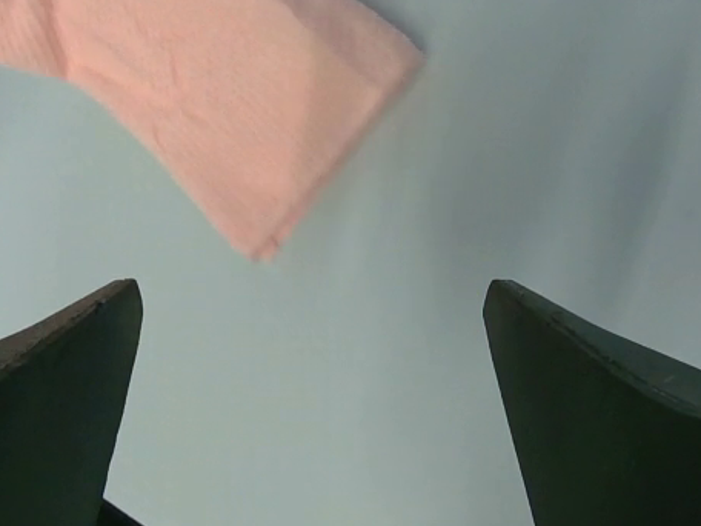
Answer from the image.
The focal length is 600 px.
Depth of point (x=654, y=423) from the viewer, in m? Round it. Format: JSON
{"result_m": 0.08}
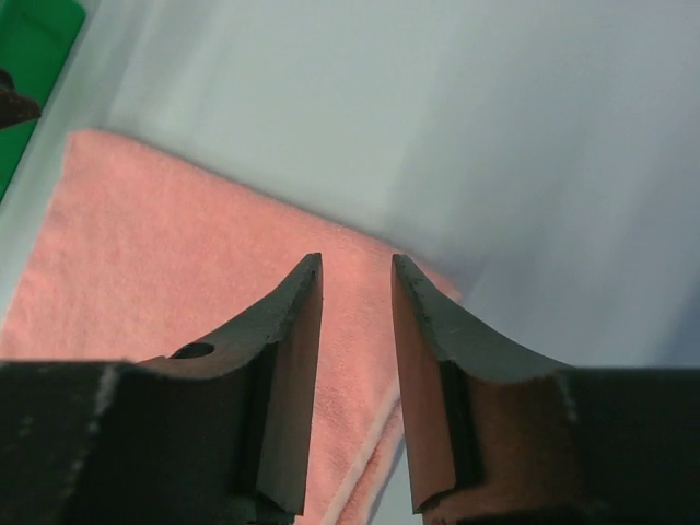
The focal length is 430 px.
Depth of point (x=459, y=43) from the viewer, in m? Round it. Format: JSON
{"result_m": 0.24}
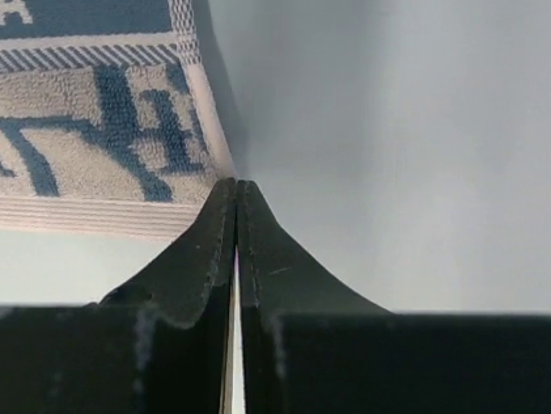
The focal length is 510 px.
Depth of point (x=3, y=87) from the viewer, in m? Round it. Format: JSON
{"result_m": 0.16}
